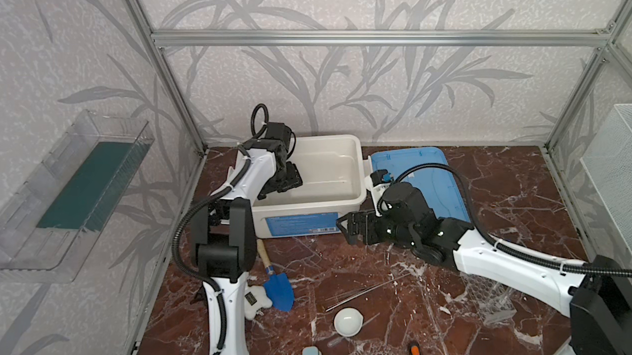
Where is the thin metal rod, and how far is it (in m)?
(396, 276), 0.942 m
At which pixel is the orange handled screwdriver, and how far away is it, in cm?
(415, 350), 80.5 cm
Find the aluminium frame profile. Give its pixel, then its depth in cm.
(159, 39), 95.5 cm
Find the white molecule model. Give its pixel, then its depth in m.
(255, 298), 0.862 m
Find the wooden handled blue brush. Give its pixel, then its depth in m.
(278, 286), 0.918 m
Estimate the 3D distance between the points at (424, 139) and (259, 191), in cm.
71.8
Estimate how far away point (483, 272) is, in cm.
57.6
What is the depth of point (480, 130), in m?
1.25
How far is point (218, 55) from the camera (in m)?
1.02
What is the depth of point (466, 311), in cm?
88.5
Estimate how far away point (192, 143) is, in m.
1.23
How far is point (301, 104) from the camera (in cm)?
116.3
